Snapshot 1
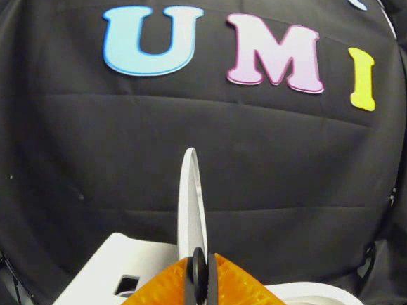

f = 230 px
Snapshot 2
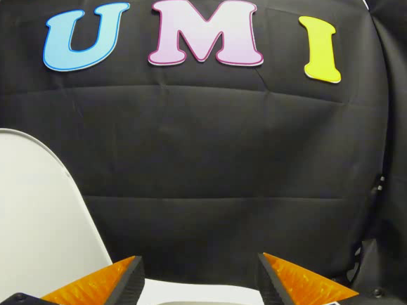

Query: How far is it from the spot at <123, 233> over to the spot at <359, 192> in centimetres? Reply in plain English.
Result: About 88.8 centimetres.
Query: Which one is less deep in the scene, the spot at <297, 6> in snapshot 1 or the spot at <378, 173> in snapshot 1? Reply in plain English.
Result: The spot at <297, 6> in snapshot 1, by the look of it.
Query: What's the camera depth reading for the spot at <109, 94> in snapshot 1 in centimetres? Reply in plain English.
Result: That's 63.5 centimetres.
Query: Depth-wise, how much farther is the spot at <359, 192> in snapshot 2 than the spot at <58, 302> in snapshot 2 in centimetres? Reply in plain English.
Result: Estimated 67.9 centimetres.
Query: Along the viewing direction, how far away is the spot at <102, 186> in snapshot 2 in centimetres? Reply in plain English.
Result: I'd say 66.4 centimetres.
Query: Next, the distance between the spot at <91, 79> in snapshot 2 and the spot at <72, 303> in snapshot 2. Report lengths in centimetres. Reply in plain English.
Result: roughly 73.3 centimetres
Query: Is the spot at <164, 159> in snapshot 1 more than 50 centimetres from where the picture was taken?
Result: Yes.
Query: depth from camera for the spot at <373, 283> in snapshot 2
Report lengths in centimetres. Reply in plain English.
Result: 64.3 centimetres.
